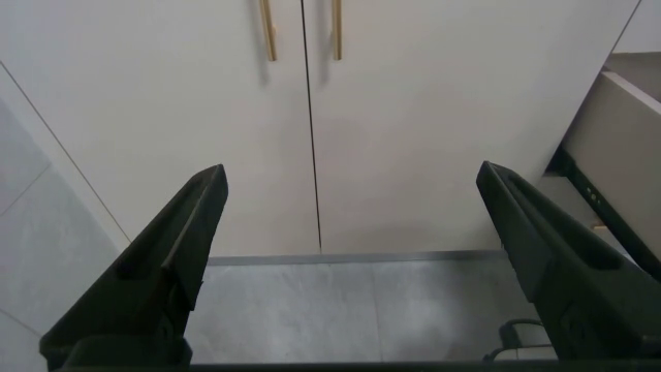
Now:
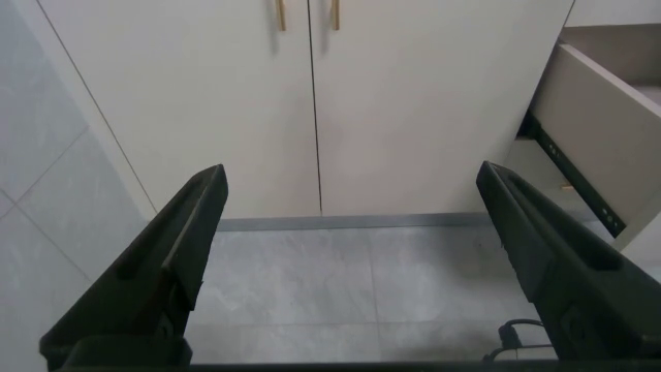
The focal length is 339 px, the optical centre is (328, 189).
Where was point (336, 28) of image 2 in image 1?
[338, 57]
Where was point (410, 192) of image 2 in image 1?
[421, 229]
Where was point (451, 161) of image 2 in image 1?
[469, 198]
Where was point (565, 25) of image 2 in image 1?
[613, 51]
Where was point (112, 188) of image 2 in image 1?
[81, 231]
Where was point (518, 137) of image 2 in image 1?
[548, 173]
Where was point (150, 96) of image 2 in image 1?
[119, 132]
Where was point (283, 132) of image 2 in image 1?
[276, 169]
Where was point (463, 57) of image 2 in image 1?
[488, 87]
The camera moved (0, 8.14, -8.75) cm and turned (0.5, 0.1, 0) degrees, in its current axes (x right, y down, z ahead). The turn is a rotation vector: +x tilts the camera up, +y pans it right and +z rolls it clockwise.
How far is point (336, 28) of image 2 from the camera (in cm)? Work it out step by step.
In image 1: (338, 57)
Lens distortion: small
Without the rotation = (338, 57) rotated by (-0.5, -0.1, 0) degrees = (337, 60)
Parallax in y = 60 − 28 = 32 px
Pixels from centre = 60 − 189 = -129 px
Depth = (focal length × move down − pixels from centre × move ahead) ÷ parallax = (339 × 8.14 − (-129) × (-8.75)) ÷ 32 = (2759.46 − 1128.75) ÷ 32 = 1630.71 ÷ 32 = 51.0 cm
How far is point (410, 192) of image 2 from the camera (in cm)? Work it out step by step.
In image 1: (421, 229)
Lens distortion: small
Without the rotation = (421, 229) rotated by (-0.5, -0.1, 0) degrees = (420, 232)
Parallax in y = 232 − 192 = 40 px
Pixels from centre = 232 − 189 = 43 px
Depth = (focal length × move down − pixels from centre × move ahead) ÷ parallax = (339 × 8.14 − 43 × (-8.75)) ÷ 40 = (2759.46 − (-376.25)) ÷ 40 = 3135.71 ÷ 40 = 78.4 cm
